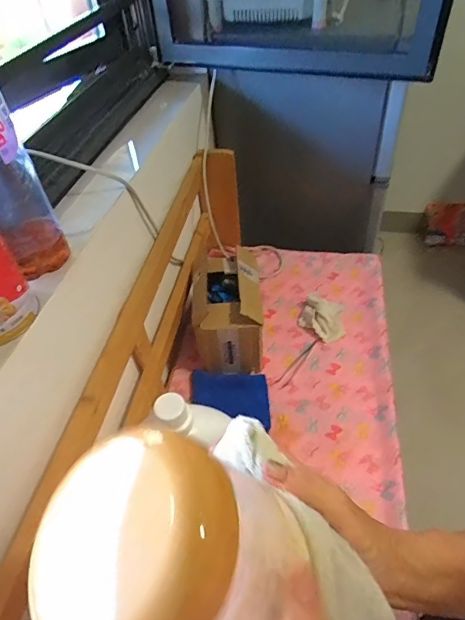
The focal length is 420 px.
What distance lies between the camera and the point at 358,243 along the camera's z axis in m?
1.439

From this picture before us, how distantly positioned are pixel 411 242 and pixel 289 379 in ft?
4.524

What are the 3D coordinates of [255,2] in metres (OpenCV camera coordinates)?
(0.053, -0.714, 0.977)

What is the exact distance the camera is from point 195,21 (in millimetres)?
1004

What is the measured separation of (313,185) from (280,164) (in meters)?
0.122

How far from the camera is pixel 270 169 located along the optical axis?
1.325m

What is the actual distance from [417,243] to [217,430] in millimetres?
1696

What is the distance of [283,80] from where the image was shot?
3.235ft

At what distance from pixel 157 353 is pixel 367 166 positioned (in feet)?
2.558

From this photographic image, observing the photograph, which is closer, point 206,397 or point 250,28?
point 206,397

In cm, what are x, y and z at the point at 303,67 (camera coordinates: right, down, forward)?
(15.6, -53.4, 92.7)

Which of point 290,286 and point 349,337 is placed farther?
point 290,286

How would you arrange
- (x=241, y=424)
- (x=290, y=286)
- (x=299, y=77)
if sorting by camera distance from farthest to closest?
(x=290, y=286), (x=299, y=77), (x=241, y=424)

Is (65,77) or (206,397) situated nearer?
(206,397)

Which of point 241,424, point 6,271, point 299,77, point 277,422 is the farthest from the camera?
point 299,77

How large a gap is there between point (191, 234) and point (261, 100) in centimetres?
39.2

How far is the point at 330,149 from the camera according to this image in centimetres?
115.5

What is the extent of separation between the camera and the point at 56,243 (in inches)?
21.78

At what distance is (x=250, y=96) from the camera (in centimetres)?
109.5

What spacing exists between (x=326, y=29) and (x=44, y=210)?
811mm

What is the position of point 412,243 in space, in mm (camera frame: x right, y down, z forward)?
(861, -316, 2009)

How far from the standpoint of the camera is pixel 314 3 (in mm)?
933

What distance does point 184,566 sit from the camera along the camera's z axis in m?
0.163
